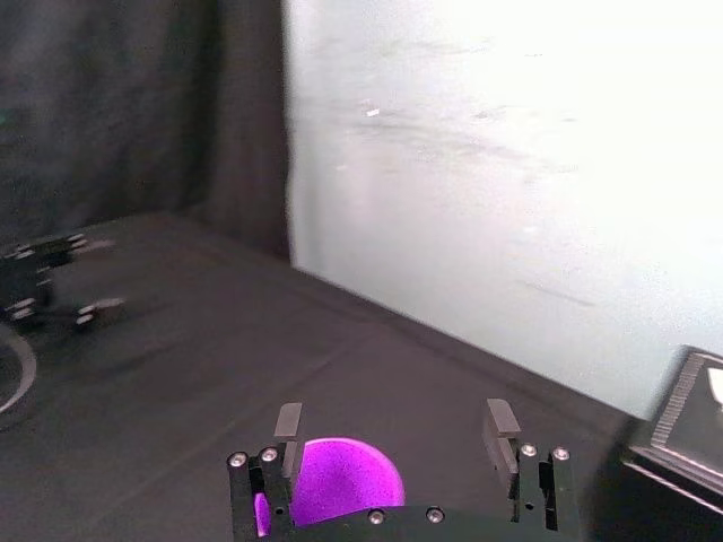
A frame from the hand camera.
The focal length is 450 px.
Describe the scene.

A gripper's two dark fingers are at the bottom, with a bright purple rounded object near the left one. The surface is covered in dark cloth, with a dark curtain on the left and a scuffed white wall behind. Another black mechanical device is at the left edge, and a dark box-like object is at the right.

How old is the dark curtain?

Can't tell from the photo.

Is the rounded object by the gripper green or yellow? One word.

Purple

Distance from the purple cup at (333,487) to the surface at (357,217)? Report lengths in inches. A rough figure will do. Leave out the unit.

28

